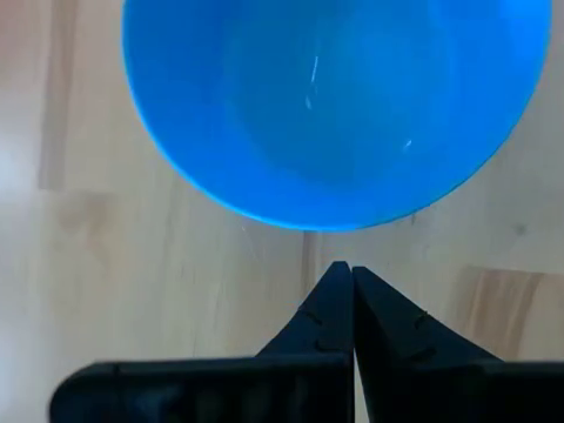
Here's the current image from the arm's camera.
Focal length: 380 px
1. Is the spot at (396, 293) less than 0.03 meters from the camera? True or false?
false
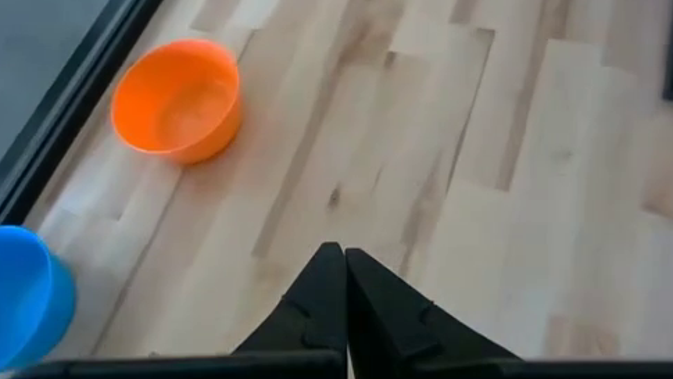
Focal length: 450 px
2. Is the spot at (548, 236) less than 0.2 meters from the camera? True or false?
false
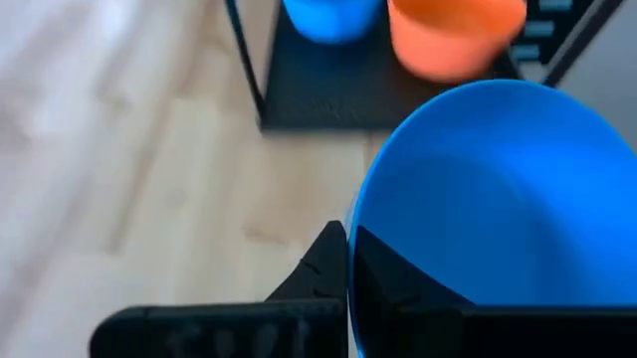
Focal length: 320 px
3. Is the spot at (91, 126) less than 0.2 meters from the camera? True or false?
false
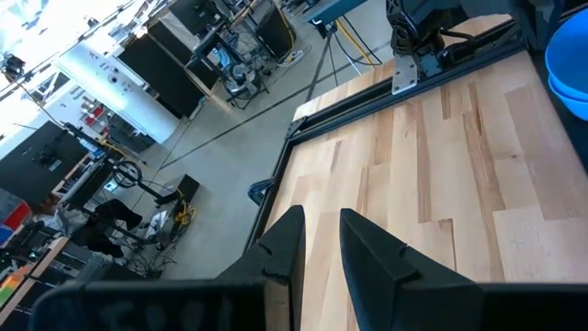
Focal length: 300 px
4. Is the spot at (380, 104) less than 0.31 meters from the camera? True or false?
false
